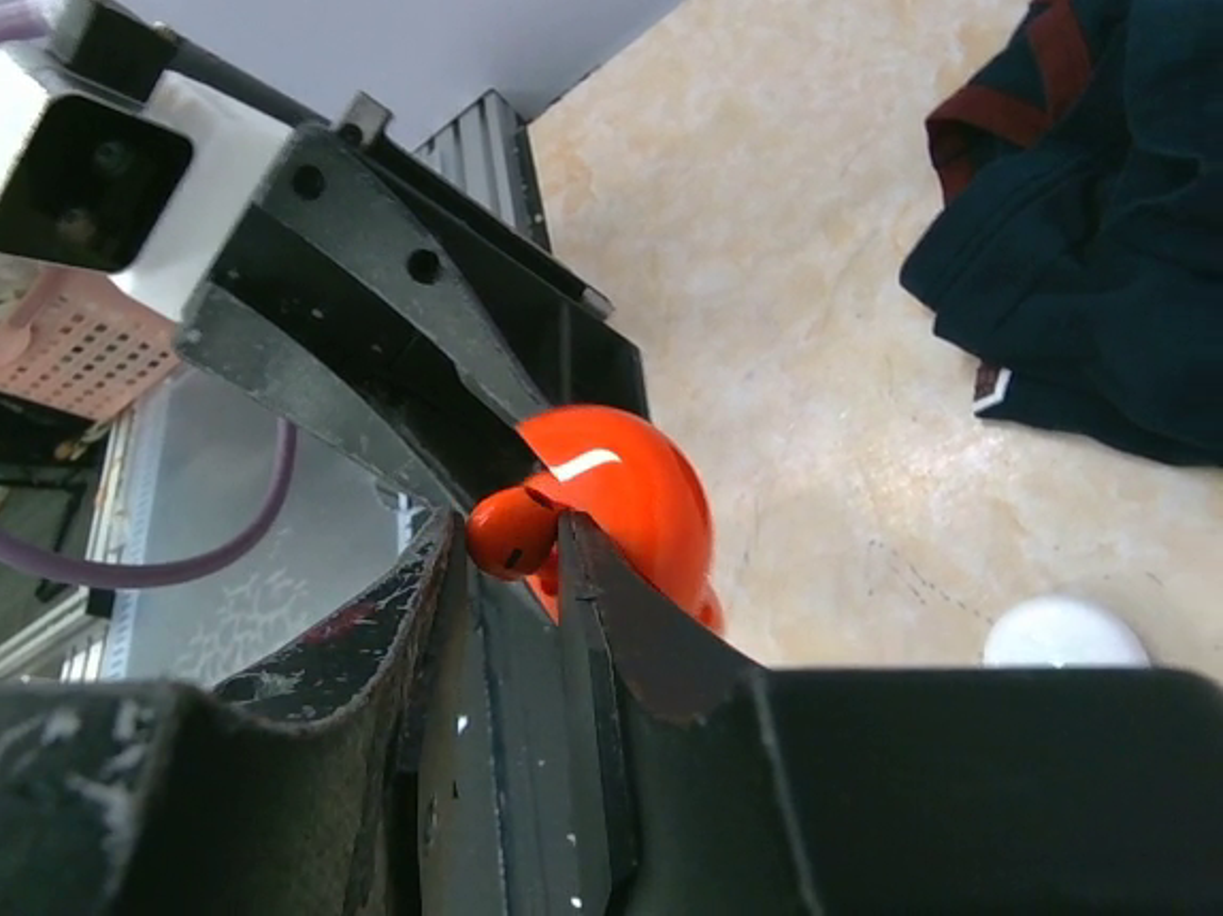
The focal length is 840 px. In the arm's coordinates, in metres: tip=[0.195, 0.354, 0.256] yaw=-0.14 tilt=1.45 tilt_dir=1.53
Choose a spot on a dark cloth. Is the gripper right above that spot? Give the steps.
Dark cloth: at (1068, 265)
Where the gripper would land: (520, 524)
Gap right in the image ≈ 0.102 m
Gap up in the image ≈ 0.147 m
Image right, in the arm's axes = (cos(yaw), sin(yaw)) = (cos(-0.14), sin(-0.14)) = (0.990, -0.140)
Image up, in the arm's axes = (-sin(yaw), cos(yaw)) = (0.140, 0.990)
Move = gap right · image right + gap up · image up = 0.102 · (0.990, -0.140) + 0.147 · (0.140, 0.990) = (0.122, 0.131) m
Goal = tip + move = (0.195, 0.354) + (0.122, 0.131) = (0.317, 0.485) m
Length of the move = √(0.122² + 0.131²) = 0.179 m
Lined up (within 0.02 m)? 0.179 ≥ 0.02, so no
